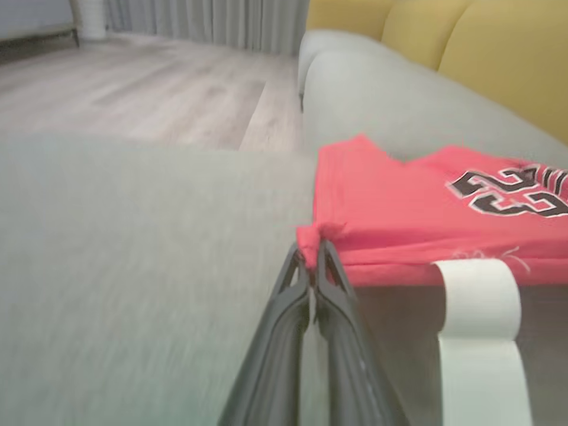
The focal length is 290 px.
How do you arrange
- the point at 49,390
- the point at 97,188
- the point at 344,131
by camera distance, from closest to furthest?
the point at 49,390, the point at 97,188, the point at 344,131

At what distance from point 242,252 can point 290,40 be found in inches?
132.48

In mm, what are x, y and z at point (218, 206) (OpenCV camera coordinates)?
(-46, -5, 213)

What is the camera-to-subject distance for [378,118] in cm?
53.8

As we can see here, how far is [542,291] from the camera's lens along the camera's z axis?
161 millimetres

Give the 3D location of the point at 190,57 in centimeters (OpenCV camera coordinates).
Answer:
(-75.4, -125.7, 245.6)

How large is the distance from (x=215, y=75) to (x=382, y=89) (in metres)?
1.67

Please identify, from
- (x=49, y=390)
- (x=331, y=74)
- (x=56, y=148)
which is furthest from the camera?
(x=331, y=74)

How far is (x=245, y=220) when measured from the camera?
20.0cm

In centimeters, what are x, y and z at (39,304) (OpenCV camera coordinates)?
(-11.4, 4.3, 14.0)

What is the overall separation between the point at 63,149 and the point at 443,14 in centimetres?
171.2

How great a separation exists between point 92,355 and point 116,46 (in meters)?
2.99

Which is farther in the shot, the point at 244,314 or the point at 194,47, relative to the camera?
the point at 194,47

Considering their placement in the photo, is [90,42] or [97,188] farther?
[90,42]

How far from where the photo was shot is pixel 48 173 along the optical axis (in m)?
0.24

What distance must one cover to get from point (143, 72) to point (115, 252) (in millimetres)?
2106

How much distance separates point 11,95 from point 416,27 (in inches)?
82.02

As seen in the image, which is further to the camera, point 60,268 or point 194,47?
point 194,47

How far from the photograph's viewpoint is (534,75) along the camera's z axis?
0.76 m

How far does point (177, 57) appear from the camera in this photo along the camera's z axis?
2.39 metres

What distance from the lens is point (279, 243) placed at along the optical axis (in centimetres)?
18.3

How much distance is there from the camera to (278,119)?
148.3 centimetres

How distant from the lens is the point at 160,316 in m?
0.14
